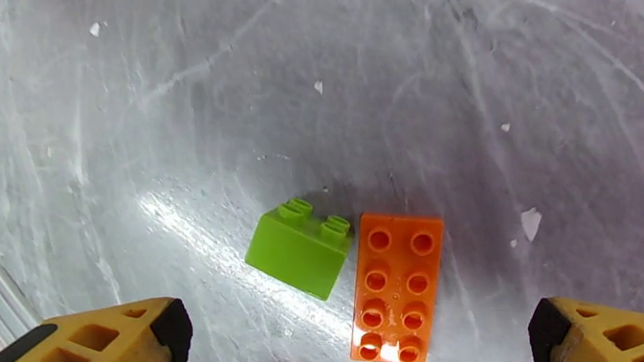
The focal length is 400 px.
<question>Which edge of the image, right or left, should be trimmed inward to remove the green lego near (302, 249) while keeping the orange lego near (400, 247)?</question>
<answer>left</answer>
<question>If I put my fingers on the left side of the green lego near (302, 249), from the camera's view, are they between the green lego near (302, 249) and the orange lego near (400, 247)?</question>
<answer>no</answer>
